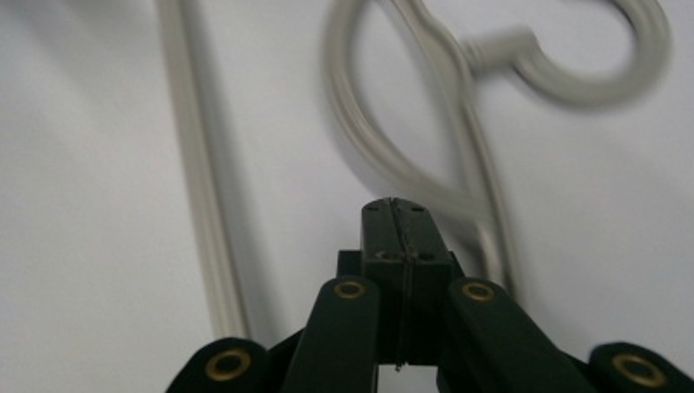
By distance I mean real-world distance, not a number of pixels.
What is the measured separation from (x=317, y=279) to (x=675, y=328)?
0.385 feet

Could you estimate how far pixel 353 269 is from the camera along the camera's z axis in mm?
81

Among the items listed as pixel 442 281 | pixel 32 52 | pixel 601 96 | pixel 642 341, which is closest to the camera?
pixel 442 281

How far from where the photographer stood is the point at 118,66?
0.161 metres

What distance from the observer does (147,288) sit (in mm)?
134

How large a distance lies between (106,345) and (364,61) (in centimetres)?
14.1

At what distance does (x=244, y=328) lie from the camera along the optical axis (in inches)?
5.02

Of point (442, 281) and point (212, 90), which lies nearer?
point (442, 281)

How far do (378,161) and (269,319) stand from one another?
67 mm

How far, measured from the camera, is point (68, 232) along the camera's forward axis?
0.140 metres

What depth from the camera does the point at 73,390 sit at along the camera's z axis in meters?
0.125

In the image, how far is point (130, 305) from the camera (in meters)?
0.132

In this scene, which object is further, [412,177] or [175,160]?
[175,160]

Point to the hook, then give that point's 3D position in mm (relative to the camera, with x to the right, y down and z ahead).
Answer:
(594, 89), at (96, -42, 144)

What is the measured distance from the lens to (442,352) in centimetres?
7.3

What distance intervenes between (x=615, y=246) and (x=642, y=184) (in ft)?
0.086

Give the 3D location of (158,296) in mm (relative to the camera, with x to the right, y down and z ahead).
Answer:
(-66, 35, 133)

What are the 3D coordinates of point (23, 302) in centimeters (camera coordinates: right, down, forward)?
(-11.5, 3.8, 13.5)
